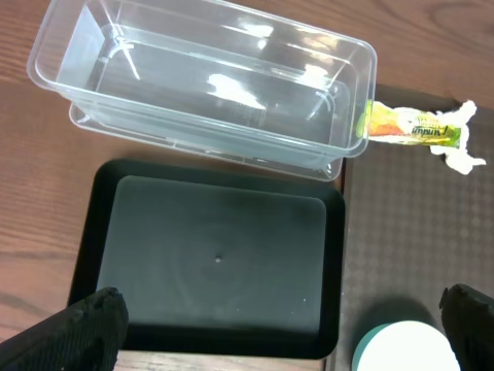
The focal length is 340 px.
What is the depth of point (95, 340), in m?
0.081
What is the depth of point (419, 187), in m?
0.440
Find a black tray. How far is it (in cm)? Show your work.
Position in the image: (213, 243)
Opposite edges: (81, 248), (340, 282)
Size in pixels = √((340 - 81)² + (282 - 248)²) = 261 px
Actual size ≈ 28.7 cm
Distance = focal length · actual size / size in pixels = 340 · 28.7 / 261 = 37.4 cm
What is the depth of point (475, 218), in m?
0.445
